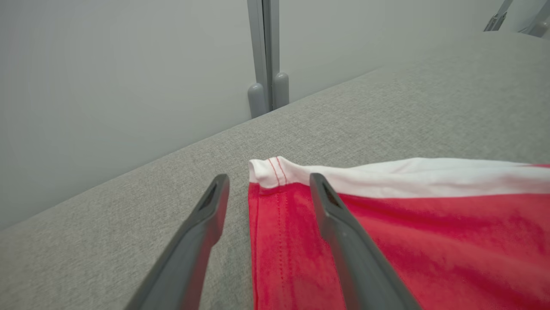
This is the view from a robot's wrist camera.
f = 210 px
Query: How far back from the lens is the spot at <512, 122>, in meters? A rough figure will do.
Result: 0.20 meters
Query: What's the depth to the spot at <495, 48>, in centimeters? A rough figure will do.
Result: 33 centimeters
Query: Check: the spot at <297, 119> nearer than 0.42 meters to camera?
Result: yes
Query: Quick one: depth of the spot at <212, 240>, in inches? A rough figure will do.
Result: 3 inches
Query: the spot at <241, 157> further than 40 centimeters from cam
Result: no
